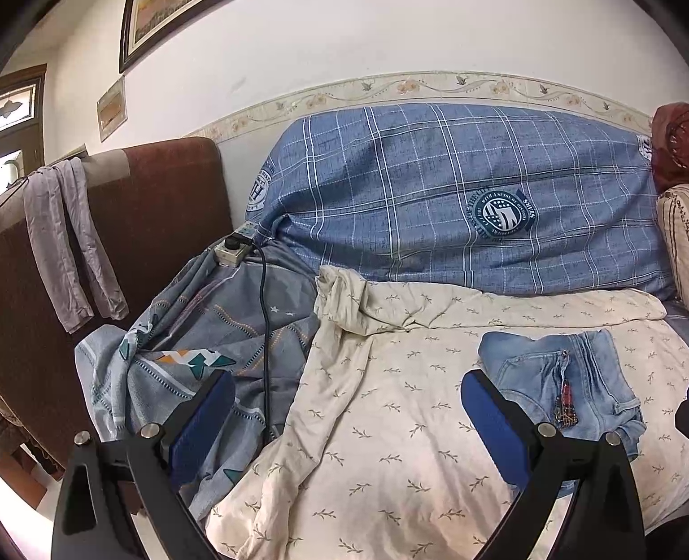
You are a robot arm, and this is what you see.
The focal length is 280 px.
[request] Quick one: how much further out is the spot at pixel (176, 207) than the spot at pixel (394, 308)?
[A] 0.360 m
[B] 0.109 m
[C] 0.198 m
[reply] C
[request] Need depth of the spot at pixel (403, 356) from the camera.
[A] 0.155 m
[B] 0.258 m
[C] 0.430 m
[D] 0.716 m
[reply] C
[request] What's the camera's distance to the spot at pixel (204, 220)?
[A] 0.846 m
[B] 0.342 m
[C] 0.538 m
[reply] A
